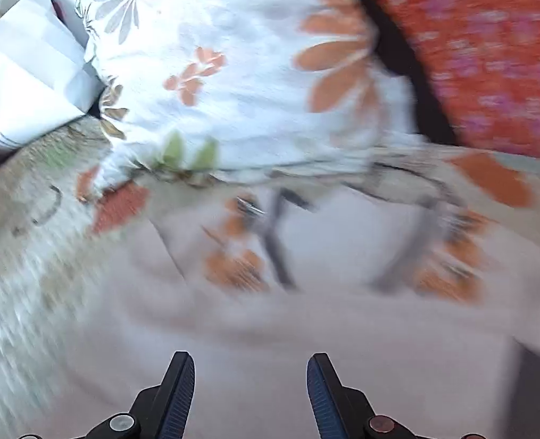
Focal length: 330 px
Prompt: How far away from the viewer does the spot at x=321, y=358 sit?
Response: 4.1 inches

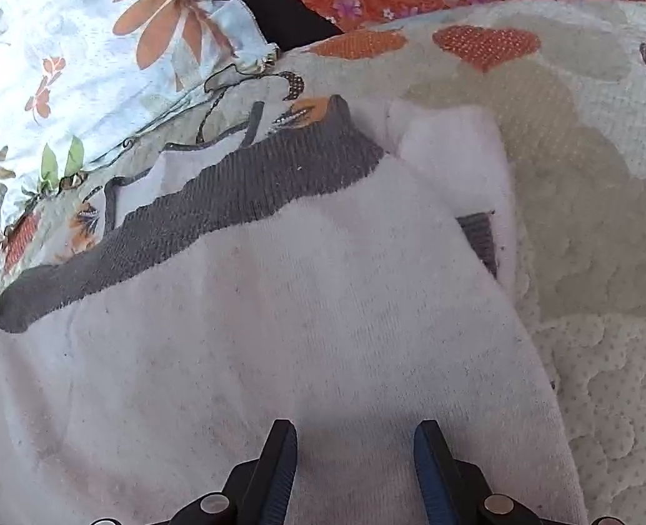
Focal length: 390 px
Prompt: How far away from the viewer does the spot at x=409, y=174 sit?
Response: 6.6 inches

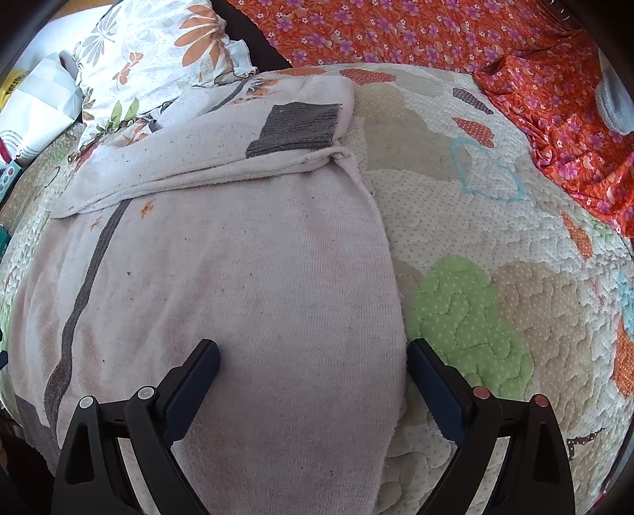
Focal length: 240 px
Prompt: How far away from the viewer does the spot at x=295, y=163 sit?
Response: 6.1 inches

